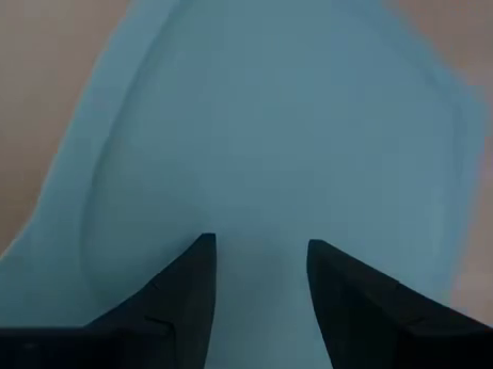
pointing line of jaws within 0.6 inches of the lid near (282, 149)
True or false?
False
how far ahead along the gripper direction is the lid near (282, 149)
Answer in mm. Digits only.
14
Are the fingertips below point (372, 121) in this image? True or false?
True
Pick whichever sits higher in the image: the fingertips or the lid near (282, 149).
The lid near (282, 149)
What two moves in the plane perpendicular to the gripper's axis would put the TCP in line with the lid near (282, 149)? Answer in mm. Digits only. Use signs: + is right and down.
7, -31
